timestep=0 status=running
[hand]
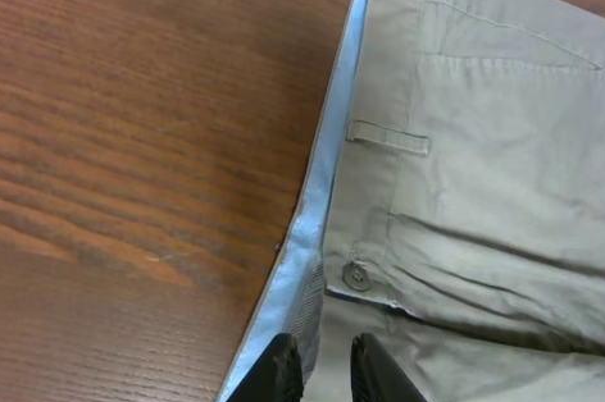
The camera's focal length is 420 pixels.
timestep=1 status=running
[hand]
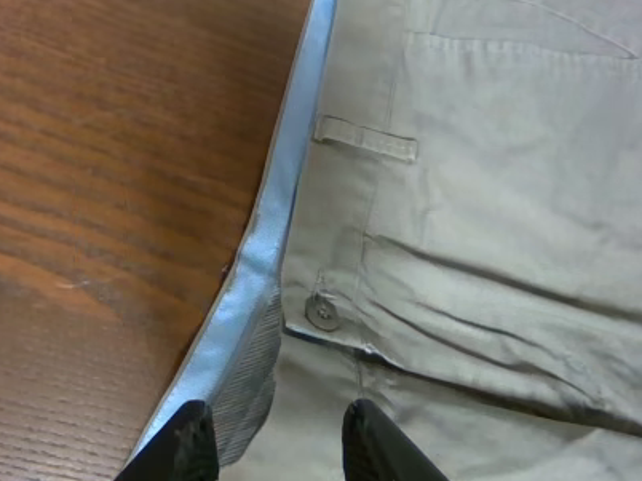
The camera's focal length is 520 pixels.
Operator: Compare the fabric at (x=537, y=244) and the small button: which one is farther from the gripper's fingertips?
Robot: The fabric
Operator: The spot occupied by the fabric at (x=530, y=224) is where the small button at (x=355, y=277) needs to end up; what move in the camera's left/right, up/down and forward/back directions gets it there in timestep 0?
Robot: Right: 11.5 centimetres / up: 2.8 centimetres / forward: 3.2 centimetres
